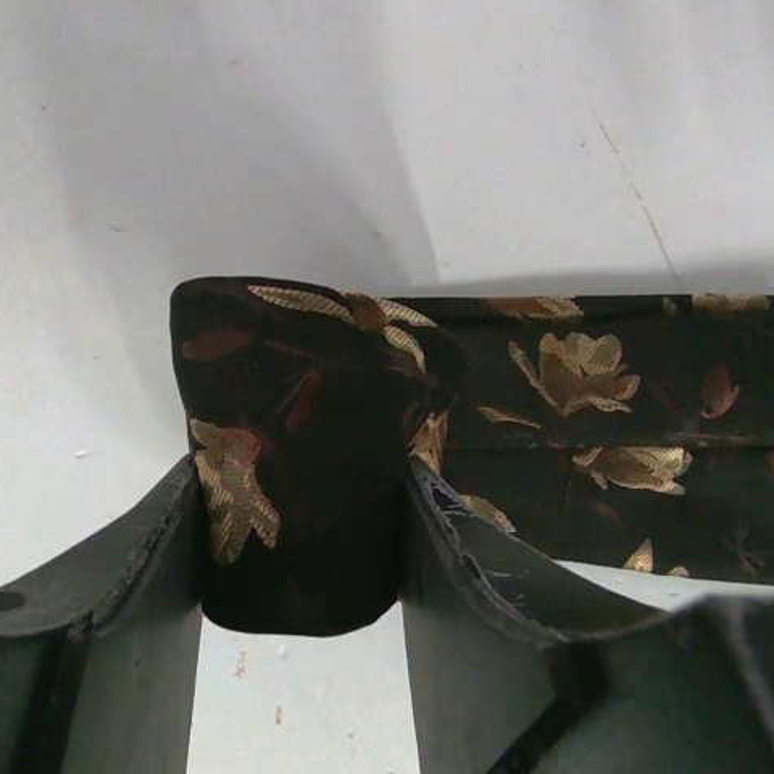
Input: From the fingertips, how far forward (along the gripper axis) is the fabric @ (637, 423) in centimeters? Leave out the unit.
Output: 2
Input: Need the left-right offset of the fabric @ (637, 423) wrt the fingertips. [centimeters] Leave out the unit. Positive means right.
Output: 8
